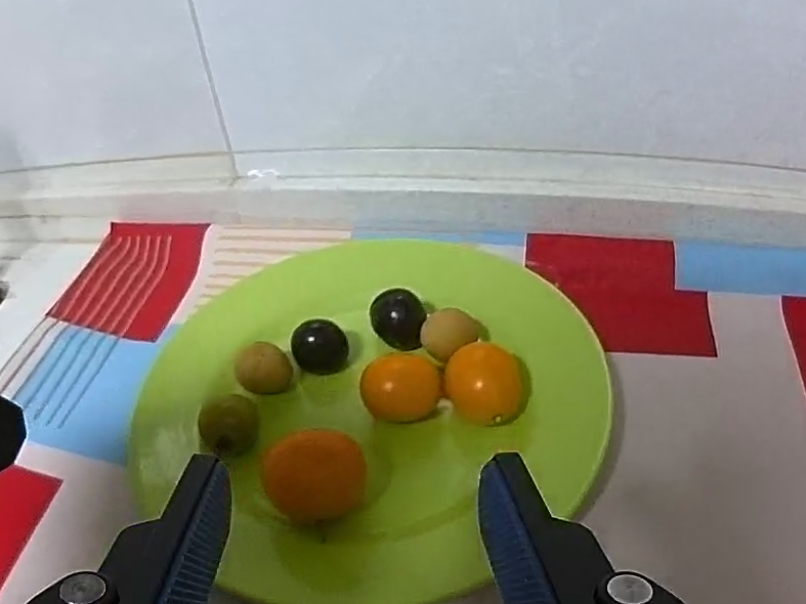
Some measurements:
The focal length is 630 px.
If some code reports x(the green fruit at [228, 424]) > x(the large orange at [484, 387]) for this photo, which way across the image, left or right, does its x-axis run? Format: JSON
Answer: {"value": "left"}
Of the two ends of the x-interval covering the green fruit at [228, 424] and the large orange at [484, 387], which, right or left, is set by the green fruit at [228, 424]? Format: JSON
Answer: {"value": "left"}
